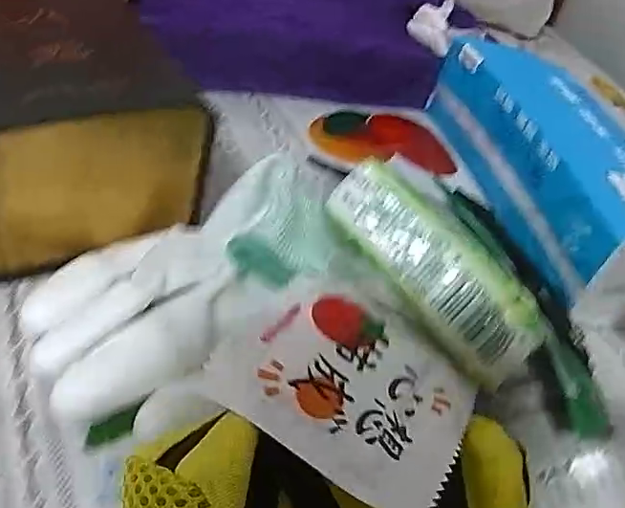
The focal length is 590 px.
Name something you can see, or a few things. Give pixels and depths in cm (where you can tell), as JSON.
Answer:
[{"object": "dark box", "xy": [71, 113], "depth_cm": 15.0}, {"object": "white snack sachet", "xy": [337, 410], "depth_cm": 13.6}, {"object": "yellow mesh bag", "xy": [495, 486]}, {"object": "green wipes pack", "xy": [433, 266], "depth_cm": 16.3}, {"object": "purple towel", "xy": [281, 7], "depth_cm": 40.1}]

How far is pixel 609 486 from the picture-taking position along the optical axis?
0.630 ft

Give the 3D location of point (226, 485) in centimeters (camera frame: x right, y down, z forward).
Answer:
(-1.6, 4.6, 11.0)

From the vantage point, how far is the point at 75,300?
0.544ft

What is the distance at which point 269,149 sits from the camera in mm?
268

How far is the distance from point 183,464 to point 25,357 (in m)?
0.076

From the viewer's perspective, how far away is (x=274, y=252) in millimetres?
188

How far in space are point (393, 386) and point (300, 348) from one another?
0.026 meters

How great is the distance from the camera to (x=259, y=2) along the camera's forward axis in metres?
0.401

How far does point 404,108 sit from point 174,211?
0.619 feet

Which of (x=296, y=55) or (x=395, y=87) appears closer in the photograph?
(x=296, y=55)

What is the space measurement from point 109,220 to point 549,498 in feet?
0.577

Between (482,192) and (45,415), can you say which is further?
(482,192)

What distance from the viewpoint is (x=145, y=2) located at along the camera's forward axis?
14.03 inches

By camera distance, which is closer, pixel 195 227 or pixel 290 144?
pixel 195 227

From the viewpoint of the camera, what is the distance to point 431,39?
0.407 metres

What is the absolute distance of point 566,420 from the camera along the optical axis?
0.206m

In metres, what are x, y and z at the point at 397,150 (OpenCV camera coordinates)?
(0.045, -0.054, 0.301)
